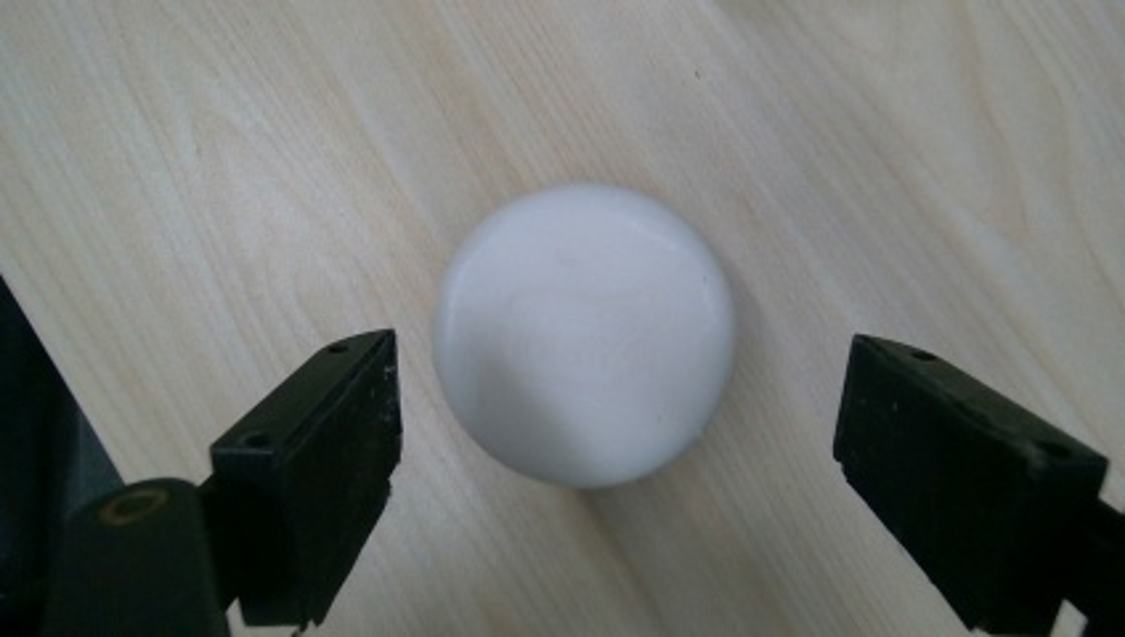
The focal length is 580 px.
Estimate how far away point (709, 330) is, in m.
0.117
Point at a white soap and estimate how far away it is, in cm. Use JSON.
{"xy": [585, 317], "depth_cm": 11.7}
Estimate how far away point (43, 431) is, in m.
0.162
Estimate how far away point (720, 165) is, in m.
0.152
